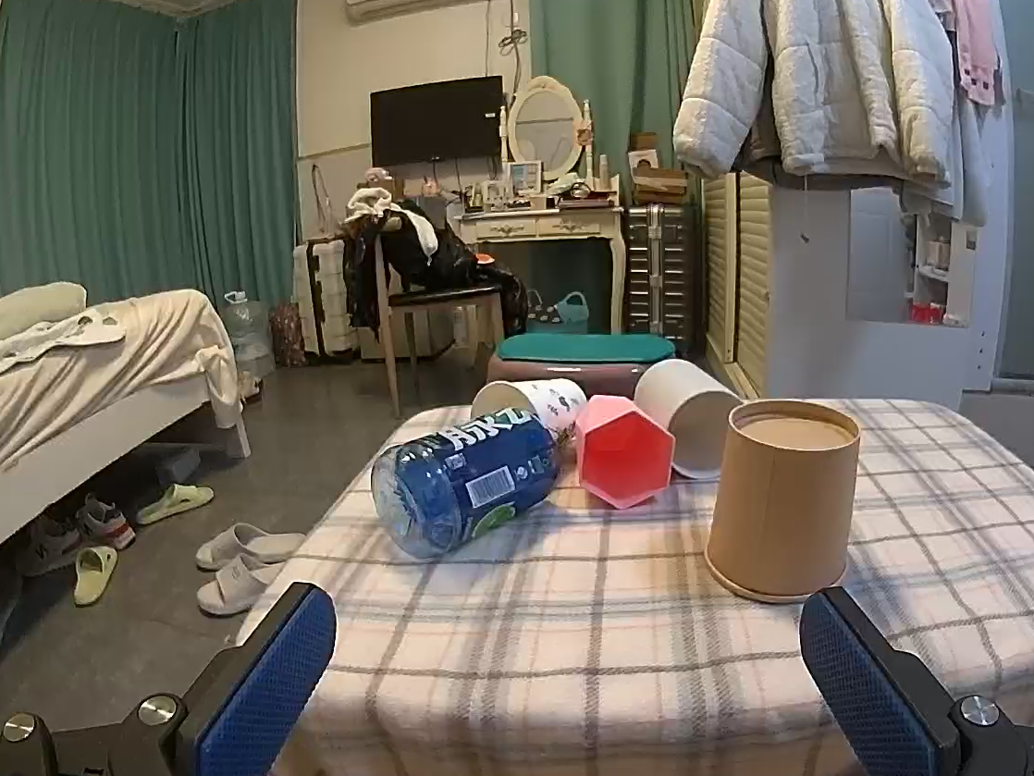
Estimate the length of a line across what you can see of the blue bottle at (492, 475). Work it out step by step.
True span ≈ 12.1 cm
Endpoints: (377, 515), (556, 453)
Span in pixels = √((556 − 377)² + (515 − 453)²) = 189 px
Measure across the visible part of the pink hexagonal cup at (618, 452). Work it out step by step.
True span ≈ 6.4 cm
Endpoints: (587, 490), (649, 416)
Span in pixels = √((649 − 587)² + (490 − 416)²) = 97 px
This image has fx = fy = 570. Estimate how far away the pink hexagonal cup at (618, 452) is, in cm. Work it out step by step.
Distance = focal length × true span / span in pixels = 570 × 6.4 / 97 = 37.6 cm
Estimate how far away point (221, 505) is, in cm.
142.4
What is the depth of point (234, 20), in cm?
247.3
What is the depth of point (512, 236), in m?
2.42
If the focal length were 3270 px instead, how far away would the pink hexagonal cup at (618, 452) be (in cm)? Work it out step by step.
Distance = focal length × true span / span in pixels = 3270 × 6.4 / 97 = 215.8 cm
